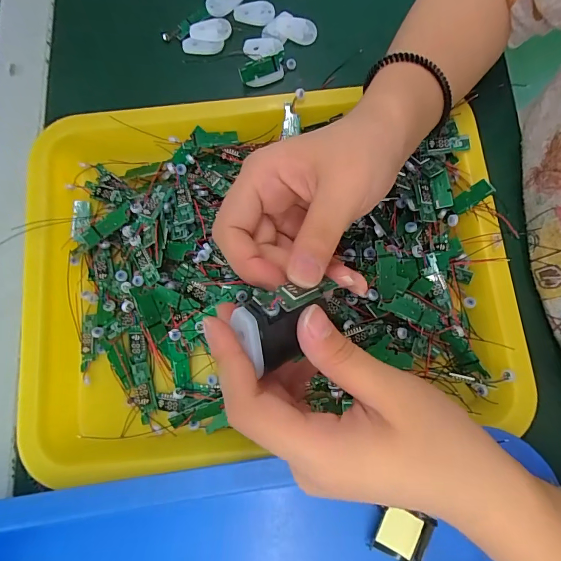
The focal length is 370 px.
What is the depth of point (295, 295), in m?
0.154
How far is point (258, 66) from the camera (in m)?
0.310
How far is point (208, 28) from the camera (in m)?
0.323
